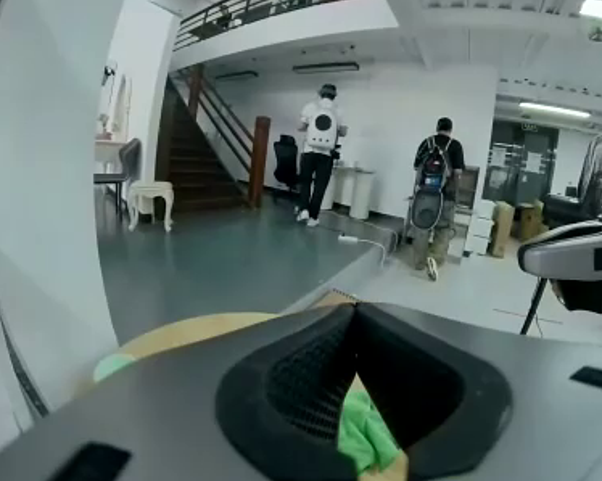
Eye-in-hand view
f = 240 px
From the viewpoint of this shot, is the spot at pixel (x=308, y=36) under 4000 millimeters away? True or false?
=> true
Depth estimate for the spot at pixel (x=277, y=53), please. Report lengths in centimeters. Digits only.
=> 342.8
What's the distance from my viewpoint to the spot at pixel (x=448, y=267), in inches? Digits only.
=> 105.5
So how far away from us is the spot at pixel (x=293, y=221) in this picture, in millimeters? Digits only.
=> 3048
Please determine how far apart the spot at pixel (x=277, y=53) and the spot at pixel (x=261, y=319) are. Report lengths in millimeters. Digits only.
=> 4380
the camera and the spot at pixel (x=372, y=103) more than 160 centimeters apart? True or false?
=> true
